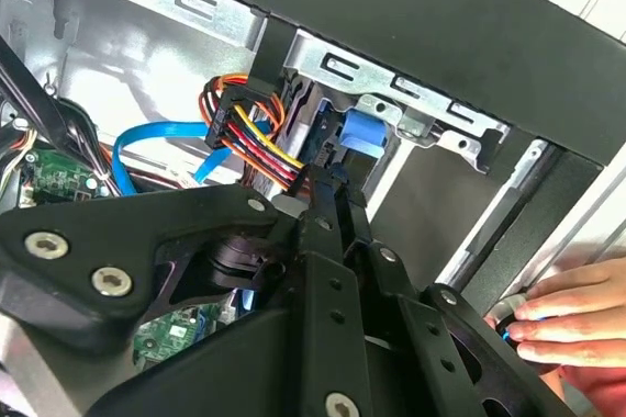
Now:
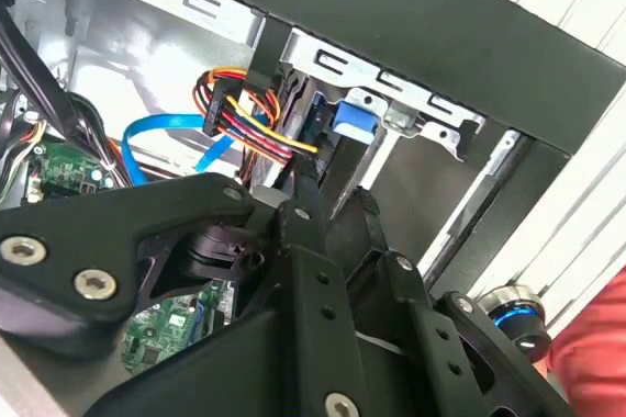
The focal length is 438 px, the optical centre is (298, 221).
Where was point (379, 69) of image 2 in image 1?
[394, 74]
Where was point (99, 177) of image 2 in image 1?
[94, 185]
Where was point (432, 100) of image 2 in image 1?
[451, 107]
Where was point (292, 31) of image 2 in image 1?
[297, 33]
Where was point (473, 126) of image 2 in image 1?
[497, 136]
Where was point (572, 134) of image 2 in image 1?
[606, 143]
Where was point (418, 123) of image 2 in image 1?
[435, 131]
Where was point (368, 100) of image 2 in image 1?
[380, 107]
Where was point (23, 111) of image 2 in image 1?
[13, 117]
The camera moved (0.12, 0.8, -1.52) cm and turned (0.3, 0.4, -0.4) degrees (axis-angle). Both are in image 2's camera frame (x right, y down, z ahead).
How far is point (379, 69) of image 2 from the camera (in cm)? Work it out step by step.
In image 1: (394, 74)
Lens distortion: small
With the camera's turn undone = (394, 74) rotated by (-0.3, -0.4, 0.4) degrees = (392, 77)
Disparity in x = 392 − 379 = 13 px
Pixels from centre = 392 − 298 = 94 px
Depth = (focal length × move right − pixels from centre × move ahead) / disparity = (438 × 0.12 − 94 × (-1.52)) / 13 = (52.56 − (-142.88)) / 13 = 195.44 / 13 = 15.0 cm
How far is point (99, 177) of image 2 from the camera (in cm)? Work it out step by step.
In image 1: (94, 185)
Lens distortion: small
With the camera's turn undone = (94, 185) rotated by (-0.3, -0.4, 0.4) degrees = (91, 186)
Disparity in y = 186 − 177 = 9 px, too small to triangulate
Depth ≈ 32.5 cm
